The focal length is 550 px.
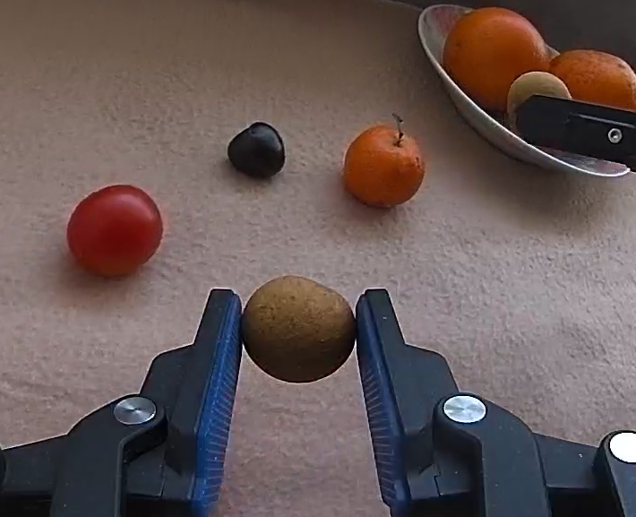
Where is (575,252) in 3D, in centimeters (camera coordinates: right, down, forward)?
(14.3, 0.1, 28.5)

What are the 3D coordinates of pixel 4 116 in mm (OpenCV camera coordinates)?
(-132, -55, 199)

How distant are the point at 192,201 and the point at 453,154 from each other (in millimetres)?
157

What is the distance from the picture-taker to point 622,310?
0.265 metres

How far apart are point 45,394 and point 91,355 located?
0.020 metres

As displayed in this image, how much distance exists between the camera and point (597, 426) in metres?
0.209

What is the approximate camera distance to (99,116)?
0.726 feet

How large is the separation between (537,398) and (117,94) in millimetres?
225

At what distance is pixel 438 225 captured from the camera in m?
0.258

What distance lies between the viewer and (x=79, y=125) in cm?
21.3

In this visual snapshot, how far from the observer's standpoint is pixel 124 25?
264 millimetres

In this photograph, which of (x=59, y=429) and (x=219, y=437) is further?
(x=59, y=429)

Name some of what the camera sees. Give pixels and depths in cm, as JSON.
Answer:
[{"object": "similar fruit", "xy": [298, 330], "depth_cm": 11.1}]

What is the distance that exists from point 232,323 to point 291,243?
4.42 inches

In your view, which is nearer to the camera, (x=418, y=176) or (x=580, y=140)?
(x=580, y=140)

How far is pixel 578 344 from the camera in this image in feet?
0.781

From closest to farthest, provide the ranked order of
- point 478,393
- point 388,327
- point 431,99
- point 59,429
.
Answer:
point 388,327 < point 59,429 < point 478,393 < point 431,99

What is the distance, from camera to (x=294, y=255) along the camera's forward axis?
21.7cm
